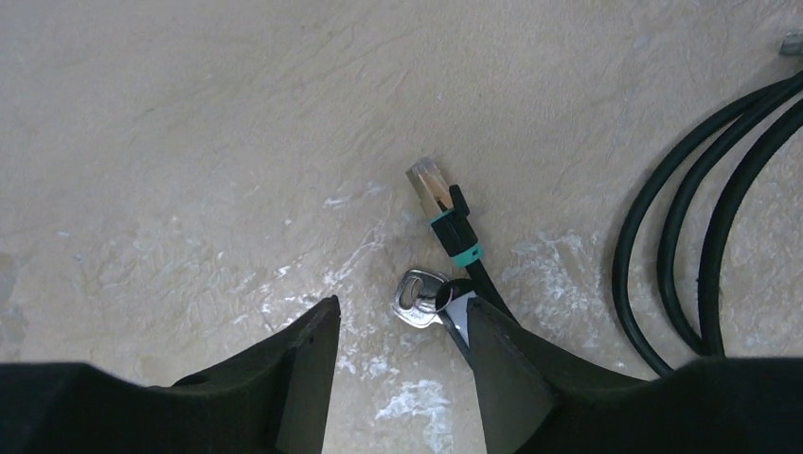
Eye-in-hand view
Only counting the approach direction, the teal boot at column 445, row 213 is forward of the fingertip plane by 3.3cm.
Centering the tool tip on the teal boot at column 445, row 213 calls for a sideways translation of 1.6cm to the right.
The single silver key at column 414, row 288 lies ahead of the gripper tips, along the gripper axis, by 2.0cm.
